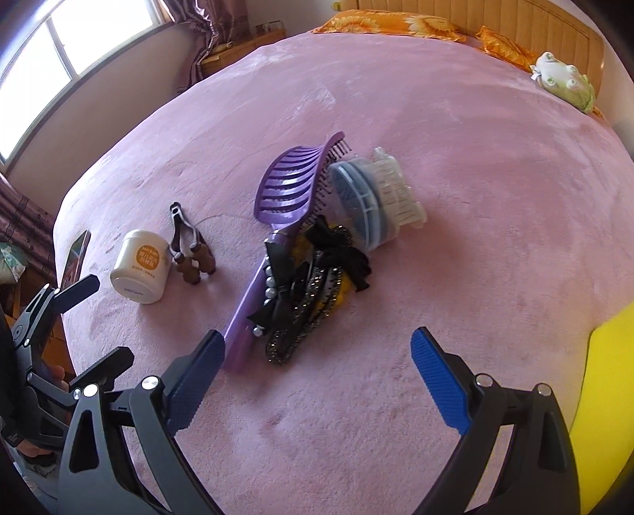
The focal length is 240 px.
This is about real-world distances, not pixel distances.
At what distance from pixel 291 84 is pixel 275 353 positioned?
21.03 inches

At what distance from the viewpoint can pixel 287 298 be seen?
6.24 inches

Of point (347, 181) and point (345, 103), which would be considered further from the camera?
point (345, 103)

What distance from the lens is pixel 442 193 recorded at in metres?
0.215

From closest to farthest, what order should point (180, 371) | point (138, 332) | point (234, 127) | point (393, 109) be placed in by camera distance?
1. point (180, 371)
2. point (138, 332)
3. point (393, 109)
4. point (234, 127)

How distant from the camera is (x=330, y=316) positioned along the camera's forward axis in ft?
0.573

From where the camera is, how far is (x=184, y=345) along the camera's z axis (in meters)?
0.175

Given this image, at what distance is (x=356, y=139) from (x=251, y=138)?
6.37 inches

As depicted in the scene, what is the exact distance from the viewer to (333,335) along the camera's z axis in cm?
16.7

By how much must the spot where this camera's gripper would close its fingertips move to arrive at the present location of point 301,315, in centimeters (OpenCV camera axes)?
(-1.3, -0.2, 2.9)

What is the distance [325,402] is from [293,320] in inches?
2.40

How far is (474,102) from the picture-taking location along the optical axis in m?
0.311

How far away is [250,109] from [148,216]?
28.1cm

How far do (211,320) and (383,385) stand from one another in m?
0.143

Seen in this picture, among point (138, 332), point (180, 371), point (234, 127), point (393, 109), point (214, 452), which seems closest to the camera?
point (180, 371)

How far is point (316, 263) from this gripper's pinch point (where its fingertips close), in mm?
53

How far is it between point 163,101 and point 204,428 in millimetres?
2101

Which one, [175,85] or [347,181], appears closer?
[347,181]

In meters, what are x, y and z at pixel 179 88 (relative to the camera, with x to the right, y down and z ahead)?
(-1.071, -1.339, 1.252)

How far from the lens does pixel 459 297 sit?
0.165 metres

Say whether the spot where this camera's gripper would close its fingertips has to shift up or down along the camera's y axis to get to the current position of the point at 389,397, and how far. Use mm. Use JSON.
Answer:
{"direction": "down", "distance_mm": 52}

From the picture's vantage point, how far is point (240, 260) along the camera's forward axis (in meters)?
0.213

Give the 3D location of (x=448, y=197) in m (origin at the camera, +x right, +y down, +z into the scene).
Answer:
(0.128, -0.067, 0.212)

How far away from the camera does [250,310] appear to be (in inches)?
6.64

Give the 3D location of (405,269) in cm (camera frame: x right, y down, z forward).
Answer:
(6.7, 0.4, 18.3)

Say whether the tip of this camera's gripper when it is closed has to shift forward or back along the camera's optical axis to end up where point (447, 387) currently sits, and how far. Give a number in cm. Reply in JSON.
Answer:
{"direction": "back", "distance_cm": 5.6}

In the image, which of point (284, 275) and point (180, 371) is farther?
point (284, 275)
